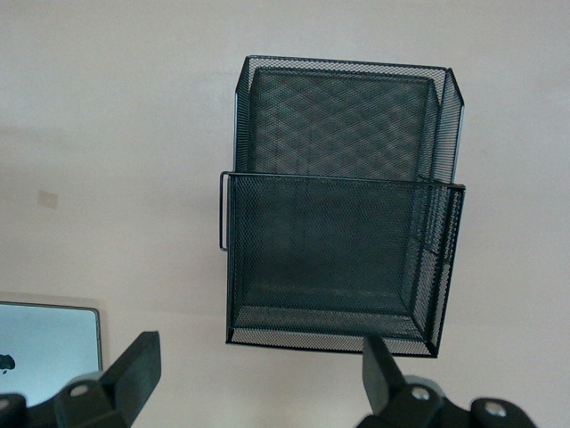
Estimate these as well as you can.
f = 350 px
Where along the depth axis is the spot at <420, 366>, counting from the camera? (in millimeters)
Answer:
Roughly 568 mm.
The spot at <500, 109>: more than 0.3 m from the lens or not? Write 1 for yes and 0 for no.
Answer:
1
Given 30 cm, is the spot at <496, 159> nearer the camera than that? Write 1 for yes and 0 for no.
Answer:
0
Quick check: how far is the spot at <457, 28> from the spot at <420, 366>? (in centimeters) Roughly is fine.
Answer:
Roughly 52 cm.
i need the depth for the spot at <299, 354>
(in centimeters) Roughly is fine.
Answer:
Roughly 57 cm.
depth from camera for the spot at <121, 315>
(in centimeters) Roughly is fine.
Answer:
Roughly 56 cm.
